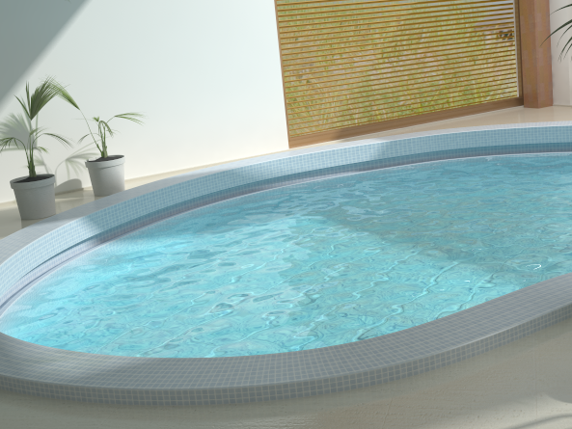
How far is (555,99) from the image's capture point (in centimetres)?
1228

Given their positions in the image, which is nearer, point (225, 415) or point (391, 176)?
point (225, 415)

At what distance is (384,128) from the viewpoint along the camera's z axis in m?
11.5

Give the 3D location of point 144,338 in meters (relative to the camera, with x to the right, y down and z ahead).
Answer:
(-0.90, 0.79, 5.56)

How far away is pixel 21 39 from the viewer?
8904 millimetres

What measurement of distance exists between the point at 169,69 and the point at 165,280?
145 inches

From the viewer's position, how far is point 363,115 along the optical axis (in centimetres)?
1801

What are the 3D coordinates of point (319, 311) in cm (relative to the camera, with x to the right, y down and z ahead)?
(23, 64, 569)

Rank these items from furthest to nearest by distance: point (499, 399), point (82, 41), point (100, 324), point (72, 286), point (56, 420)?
point (82, 41) → point (72, 286) → point (100, 324) → point (56, 420) → point (499, 399)

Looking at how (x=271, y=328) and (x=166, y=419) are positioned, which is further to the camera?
(x=271, y=328)

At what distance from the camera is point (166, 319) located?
19.3ft

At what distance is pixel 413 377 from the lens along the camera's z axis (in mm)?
3960

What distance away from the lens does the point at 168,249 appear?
301 inches

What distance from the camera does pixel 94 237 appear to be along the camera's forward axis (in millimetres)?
8046

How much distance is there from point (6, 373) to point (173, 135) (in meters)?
5.79

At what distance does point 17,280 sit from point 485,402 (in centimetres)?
422

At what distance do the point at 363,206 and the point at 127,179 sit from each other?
2.83m

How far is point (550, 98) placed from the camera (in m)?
12.3

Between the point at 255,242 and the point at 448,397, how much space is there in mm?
4009

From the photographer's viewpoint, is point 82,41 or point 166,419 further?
point 82,41

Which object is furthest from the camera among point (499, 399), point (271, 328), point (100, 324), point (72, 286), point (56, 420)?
point (72, 286)

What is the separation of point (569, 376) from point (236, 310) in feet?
8.65

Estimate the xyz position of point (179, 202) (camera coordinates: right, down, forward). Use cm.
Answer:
(-111, -12, 906)
